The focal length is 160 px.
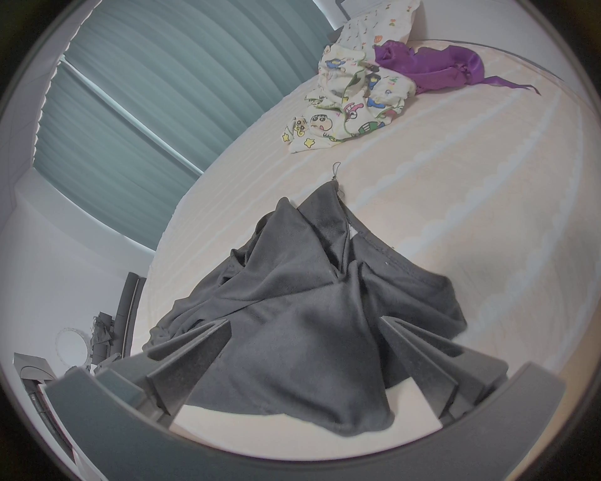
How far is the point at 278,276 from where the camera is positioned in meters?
0.157

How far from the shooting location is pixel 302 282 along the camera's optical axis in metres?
0.148

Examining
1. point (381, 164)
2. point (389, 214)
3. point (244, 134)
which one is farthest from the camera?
point (244, 134)

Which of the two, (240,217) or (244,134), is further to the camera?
(244,134)

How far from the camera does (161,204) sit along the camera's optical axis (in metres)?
1.513

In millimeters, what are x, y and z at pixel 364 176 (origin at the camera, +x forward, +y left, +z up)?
(185, -79, 79)

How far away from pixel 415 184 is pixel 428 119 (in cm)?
13.8

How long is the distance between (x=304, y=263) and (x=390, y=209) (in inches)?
3.95

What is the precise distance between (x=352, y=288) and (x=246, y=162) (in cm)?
53.1

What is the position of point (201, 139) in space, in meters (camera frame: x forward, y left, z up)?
(1.194, 0.909, 0.926)

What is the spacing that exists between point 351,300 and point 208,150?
174.0 cm

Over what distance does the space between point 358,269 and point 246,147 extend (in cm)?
74.6

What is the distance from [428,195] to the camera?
128 mm

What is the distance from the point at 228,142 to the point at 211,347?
169.0 centimetres

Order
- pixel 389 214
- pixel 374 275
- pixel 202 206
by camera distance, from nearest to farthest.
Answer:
pixel 374 275 < pixel 389 214 < pixel 202 206

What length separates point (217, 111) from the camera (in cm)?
107.0

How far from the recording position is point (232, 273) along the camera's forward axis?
0.661ft

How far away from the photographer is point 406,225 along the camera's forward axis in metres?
0.130

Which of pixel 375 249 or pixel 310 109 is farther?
pixel 310 109

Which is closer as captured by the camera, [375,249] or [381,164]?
[375,249]

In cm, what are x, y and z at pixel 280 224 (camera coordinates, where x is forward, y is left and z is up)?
(20.0, 2.5, 1.9)

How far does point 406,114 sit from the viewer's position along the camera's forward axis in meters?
0.191

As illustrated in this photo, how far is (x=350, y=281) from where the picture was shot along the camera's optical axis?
12.8cm
